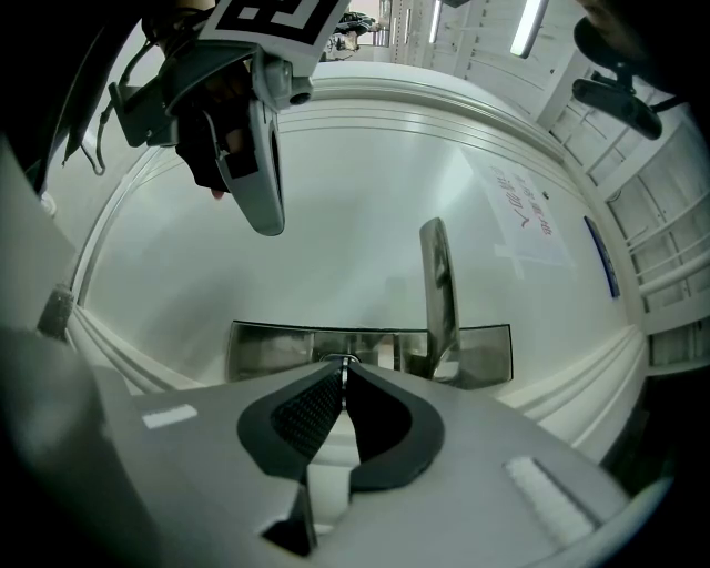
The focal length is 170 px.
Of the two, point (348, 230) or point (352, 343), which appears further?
point (348, 230)

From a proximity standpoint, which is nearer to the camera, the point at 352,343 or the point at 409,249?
the point at 352,343

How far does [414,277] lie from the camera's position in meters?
0.188

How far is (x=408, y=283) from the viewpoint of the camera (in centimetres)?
18.6

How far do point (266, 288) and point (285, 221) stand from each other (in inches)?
3.87

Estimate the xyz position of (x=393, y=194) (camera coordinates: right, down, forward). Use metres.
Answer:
(0.060, -0.129, 0.233)

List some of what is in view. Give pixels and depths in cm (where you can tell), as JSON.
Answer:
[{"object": "printed notice", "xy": [530, 204]}, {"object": "key", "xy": [346, 363]}, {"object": "lock plate", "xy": [266, 348], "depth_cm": 15.8}]

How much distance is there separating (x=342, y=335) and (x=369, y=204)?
178mm

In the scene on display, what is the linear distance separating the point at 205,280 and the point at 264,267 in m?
0.094

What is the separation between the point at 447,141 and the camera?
0.306 metres

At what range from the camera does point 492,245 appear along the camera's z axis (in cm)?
20.5

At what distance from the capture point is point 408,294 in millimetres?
181

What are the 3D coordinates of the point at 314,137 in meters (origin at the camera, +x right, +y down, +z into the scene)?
(-0.086, -0.318, 0.301)

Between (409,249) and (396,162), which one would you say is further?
(396,162)

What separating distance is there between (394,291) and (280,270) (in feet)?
0.446

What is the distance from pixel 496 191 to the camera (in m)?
0.248

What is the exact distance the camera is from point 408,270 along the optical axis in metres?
0.191

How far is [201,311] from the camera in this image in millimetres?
172
